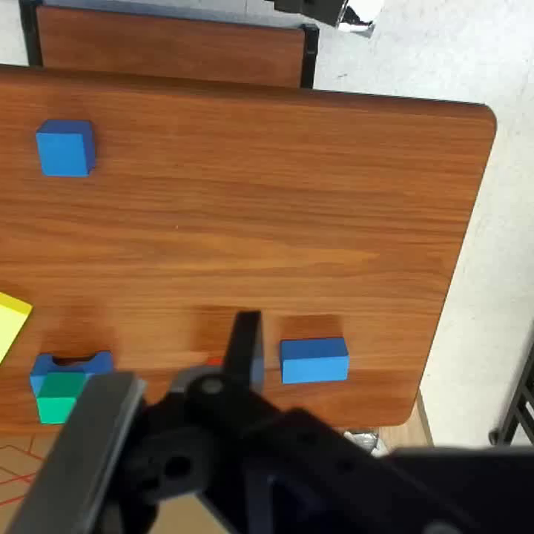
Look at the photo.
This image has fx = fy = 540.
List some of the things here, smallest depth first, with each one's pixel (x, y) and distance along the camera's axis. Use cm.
- blue cube: [66, 147], 34.9 cm
- blue arch block: [101, 363], 47.3 cm
- blue rectangular block: [302, 361], 47.7 cm

